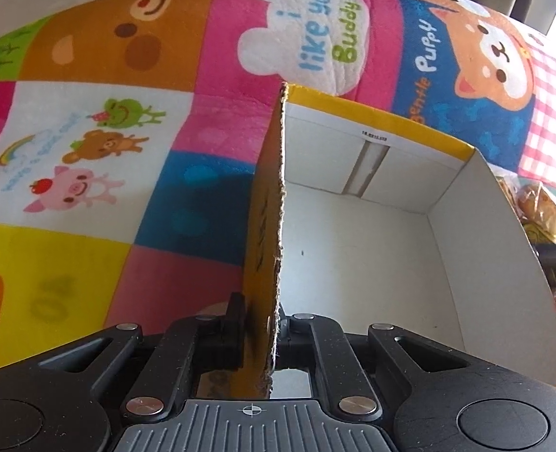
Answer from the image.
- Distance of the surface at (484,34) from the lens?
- 34.7 cm or so.
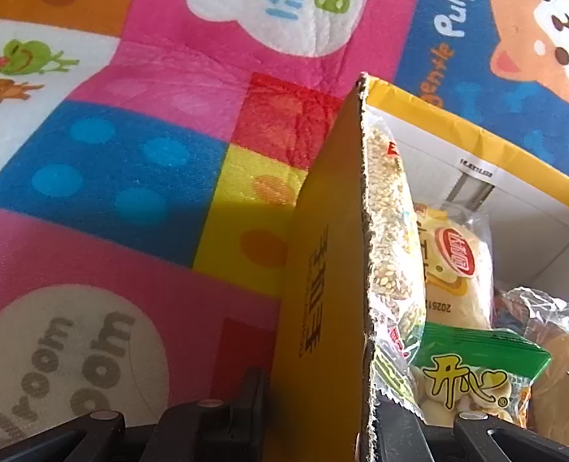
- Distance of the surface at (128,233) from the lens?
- 19.7 cm or so.
